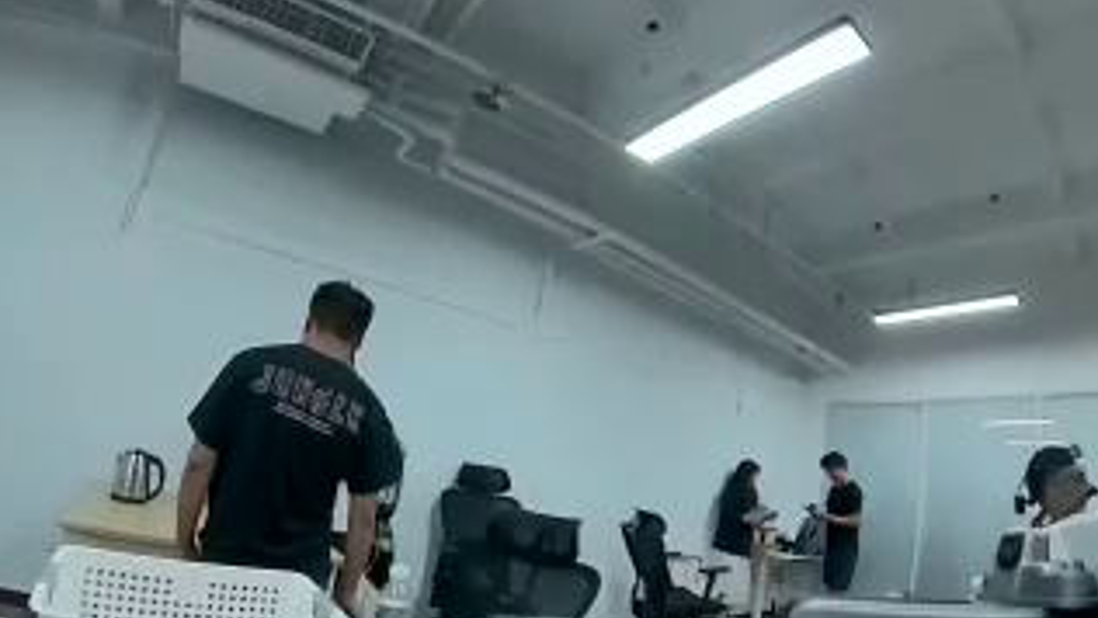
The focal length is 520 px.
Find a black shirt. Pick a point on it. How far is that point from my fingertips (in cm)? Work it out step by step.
Where the fingertips would meet: at (520, 604), depth: about 11.0 cm
Black shirt: at (286, 449), depth: about 127.9 cm
Ahead = object depth - fingertip depth = 127.9 - 11.0 = 116.9 cm
Right of the fingertips: about -50.9 cm
Down from the fingertips: about 16.6 cm
Total distance = sqrt(ahead^2 + right^2 + down^2) = sqrt(116.9^2 + (-50.9)^2 + 16.6^2) = 128.6 cm
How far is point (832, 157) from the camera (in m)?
3.410
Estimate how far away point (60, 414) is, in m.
2.251
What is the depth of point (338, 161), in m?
3.109
